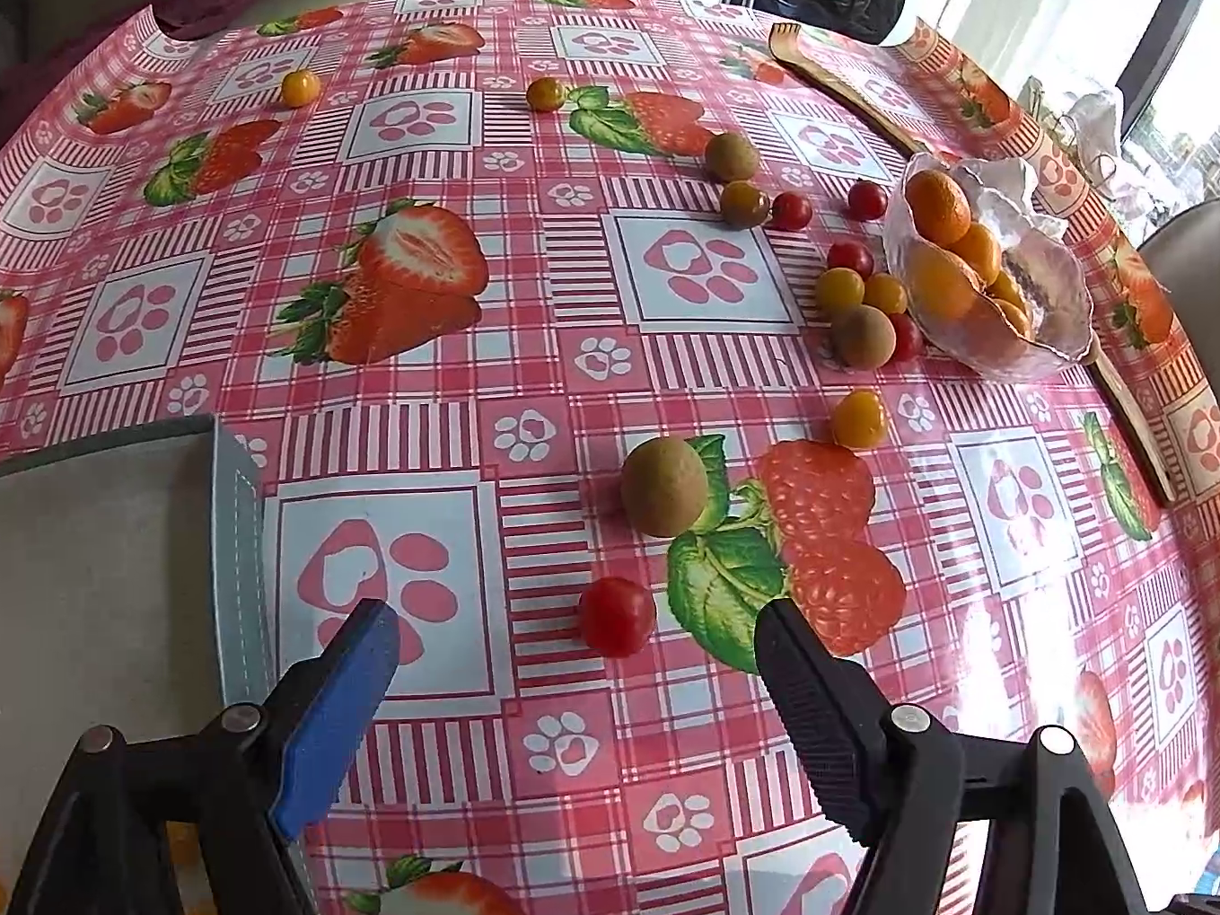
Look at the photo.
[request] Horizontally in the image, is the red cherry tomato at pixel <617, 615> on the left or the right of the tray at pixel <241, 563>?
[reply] right
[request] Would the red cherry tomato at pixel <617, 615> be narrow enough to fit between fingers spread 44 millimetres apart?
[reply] yes
